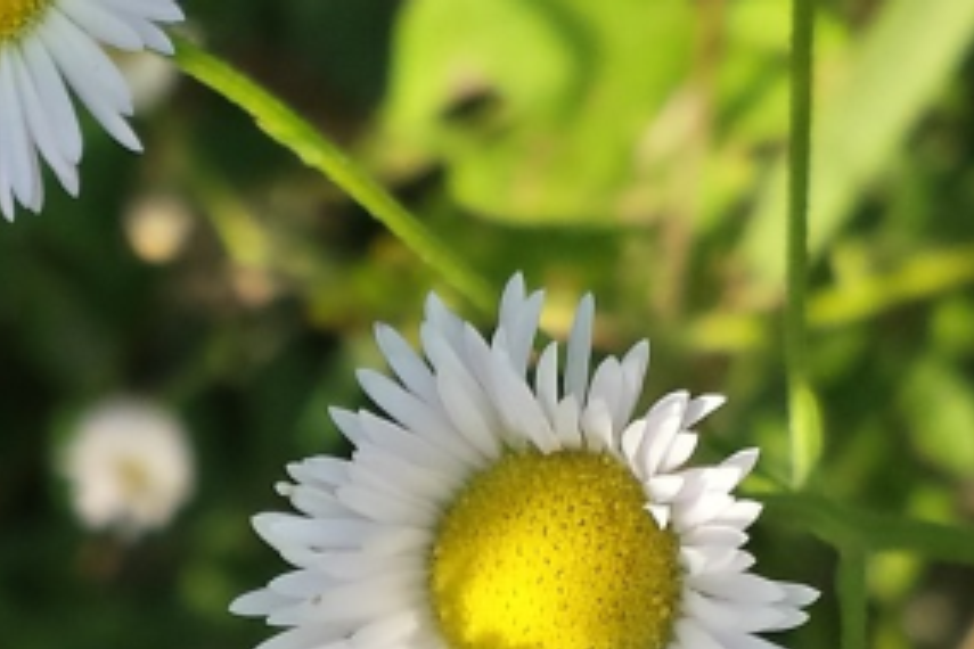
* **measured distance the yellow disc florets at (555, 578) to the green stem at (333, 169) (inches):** 0.5
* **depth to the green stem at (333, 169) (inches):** 3.4
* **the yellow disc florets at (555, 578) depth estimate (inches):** 3.4
